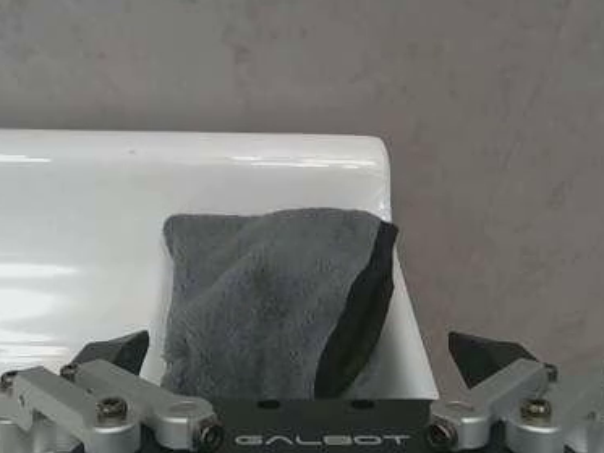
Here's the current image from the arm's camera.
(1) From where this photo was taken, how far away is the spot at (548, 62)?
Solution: 310 millimetres.
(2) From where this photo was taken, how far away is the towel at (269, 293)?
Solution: 236 millimetres.
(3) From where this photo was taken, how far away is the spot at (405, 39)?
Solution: 290 millimetres.
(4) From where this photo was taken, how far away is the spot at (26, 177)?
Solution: 275 millimetres.
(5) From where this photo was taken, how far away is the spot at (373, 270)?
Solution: 240 millimetres.
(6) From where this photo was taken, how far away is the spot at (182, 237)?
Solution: 272 millimetres.
